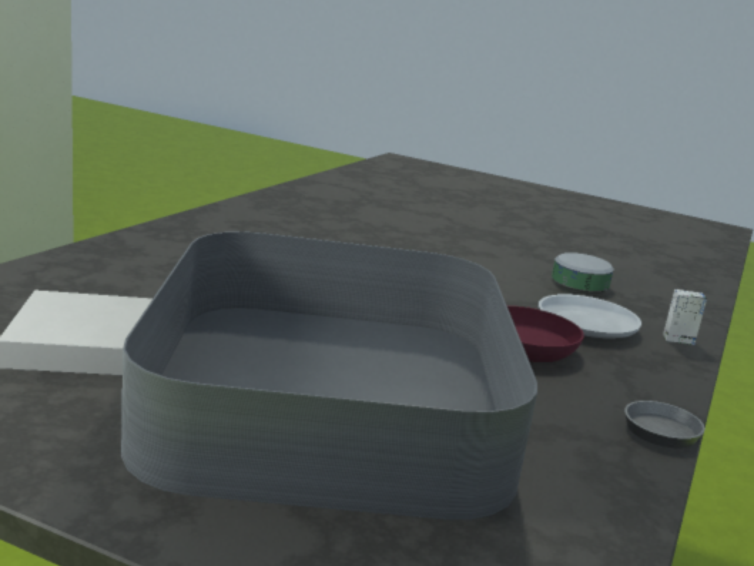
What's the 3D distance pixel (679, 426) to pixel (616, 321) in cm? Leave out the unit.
28.9

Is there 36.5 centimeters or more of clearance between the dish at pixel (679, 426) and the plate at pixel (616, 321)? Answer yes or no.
no

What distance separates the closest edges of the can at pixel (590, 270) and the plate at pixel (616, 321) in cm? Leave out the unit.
6.4

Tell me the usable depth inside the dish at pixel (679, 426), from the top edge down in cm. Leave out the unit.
1.1

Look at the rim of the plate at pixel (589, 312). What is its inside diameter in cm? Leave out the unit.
12.3

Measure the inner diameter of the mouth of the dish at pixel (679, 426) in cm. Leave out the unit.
7.3

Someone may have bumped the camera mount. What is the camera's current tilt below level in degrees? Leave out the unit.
19

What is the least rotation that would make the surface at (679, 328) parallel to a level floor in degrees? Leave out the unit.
90

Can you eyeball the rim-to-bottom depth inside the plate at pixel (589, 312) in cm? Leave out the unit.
1.4

